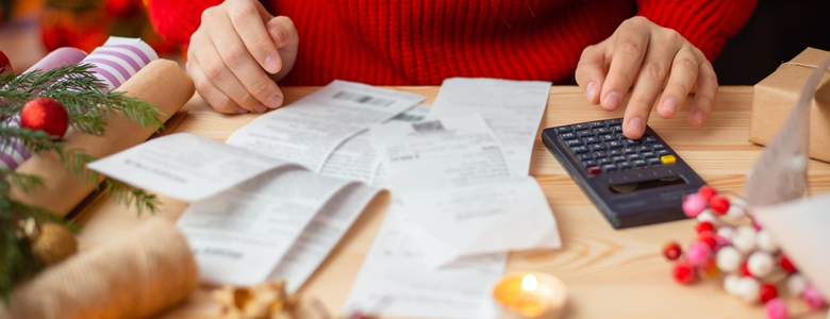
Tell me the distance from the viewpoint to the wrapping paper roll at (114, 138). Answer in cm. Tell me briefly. 58.2 centimetres or so.
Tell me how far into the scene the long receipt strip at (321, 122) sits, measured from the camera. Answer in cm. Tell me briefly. Looks like 66.3 centimetres.
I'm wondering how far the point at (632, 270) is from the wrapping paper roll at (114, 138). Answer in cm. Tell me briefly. It's about 36.2 centimetres.
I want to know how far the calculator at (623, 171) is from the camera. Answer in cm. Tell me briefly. 55.3 centimetres or so.
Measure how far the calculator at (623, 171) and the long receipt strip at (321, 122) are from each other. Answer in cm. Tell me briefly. I'd say 24.3 centimetres.
